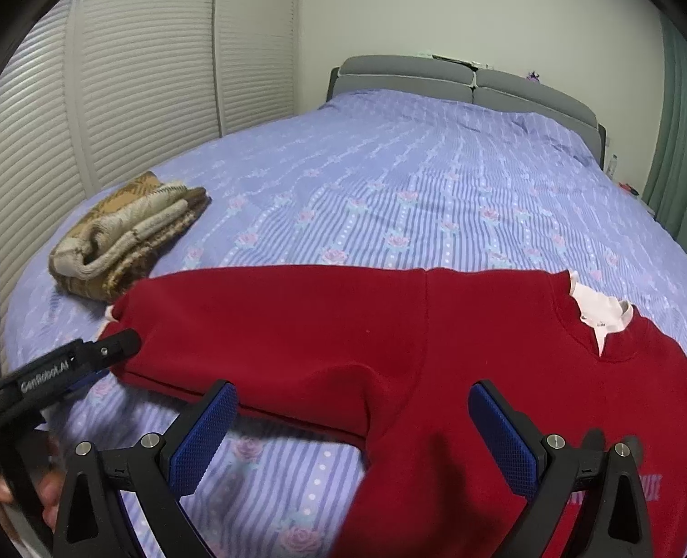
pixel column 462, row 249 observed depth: 25.4 cm
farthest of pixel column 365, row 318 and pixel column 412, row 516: pixel column 365, row 318
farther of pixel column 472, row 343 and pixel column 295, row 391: pixel column 472, row 343
